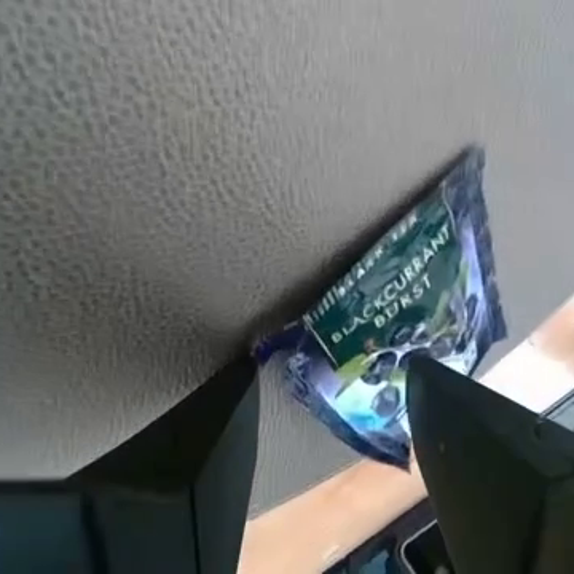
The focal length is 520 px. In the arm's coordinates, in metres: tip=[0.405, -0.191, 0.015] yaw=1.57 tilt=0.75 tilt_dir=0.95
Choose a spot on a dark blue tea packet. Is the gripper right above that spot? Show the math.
Dark blue tea packet: pixel (402, 311)
Where the gripper would land: (315, 361)
Gap right in the image ≈ 0.023 m
Gap up in the image ≈ 0.005 m
Image right, in the arm's axes = (cos(yaw), sin(yaw)) = (cos(1.57), sin(1.57)) = (0.001, 1.000)
Image up, in the arm's axes = (-sin(yaw), cos(yaw)) = (-1.000, 0.001)
Move = gap right * image right + gap up * image up = 0.023 * (0.001, 1.000) + 0.005 * (-1.000, 0.001) = (-0.005, 0.023) m
Goal = tip + move = (0.405, -0.191) + (-0.005, 0.023) = (0.400, -0.168) m
Distance to move = sqrt((-0.005)^2 + 0.023^2) = 0.024 m
Lined up (within 0.02 m)? 0.024 >= 0.02, so no
